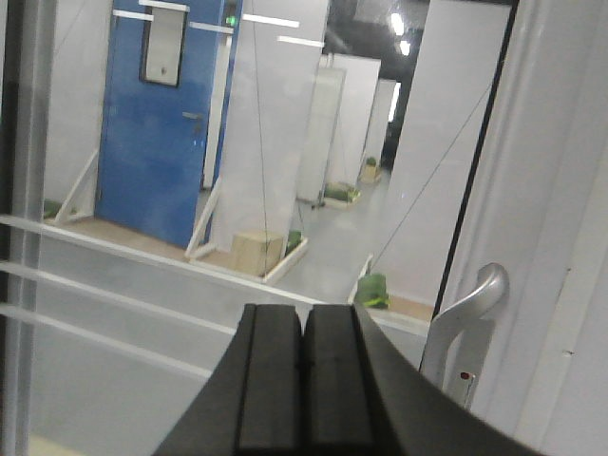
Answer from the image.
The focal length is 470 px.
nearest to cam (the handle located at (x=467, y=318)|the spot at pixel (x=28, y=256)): the handle located at (x=467, y=318)
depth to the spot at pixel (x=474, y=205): 19.4 inches
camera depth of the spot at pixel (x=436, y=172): 19.9 inches
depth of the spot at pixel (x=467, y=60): 18.8 inches
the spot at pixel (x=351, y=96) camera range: 19.9 inches
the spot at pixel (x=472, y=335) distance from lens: 19.4 inches
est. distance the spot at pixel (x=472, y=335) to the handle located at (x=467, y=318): 1.8 inches
